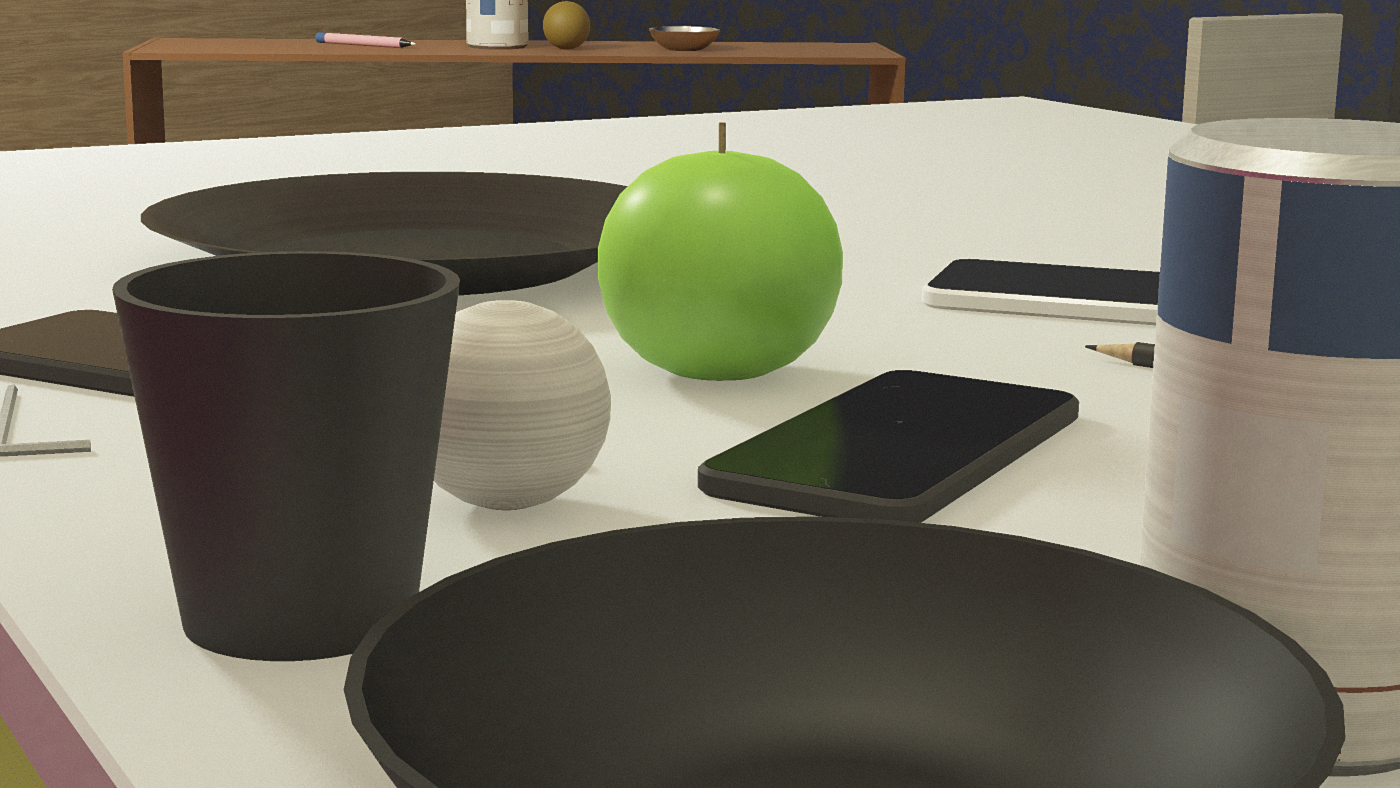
So is the phone at column 889, row 447 further from the camera than 100 cm, would you say? -> Nope.
Of the two, the plate at column 406, row 221 and the cup at column 290, row 438, which is closest to the camera? -> The cup.
Compute the depth of the ball at column 519, row 406 in camera coordinates. A rough figure will do. -> About 54 cm.
For this image, determine the depth of the point at column 406, row 346. A rough figure will do. -> About 45 cm.
How far would I have to move to get from the ball at column 519, row 406 to the cup at column 290, row 438 in a straight line? A rough figure will do. -> About 11 cm.
Let me know the depth of the point at column 914, row 771. A rough figure will do. -> About 40 cm.
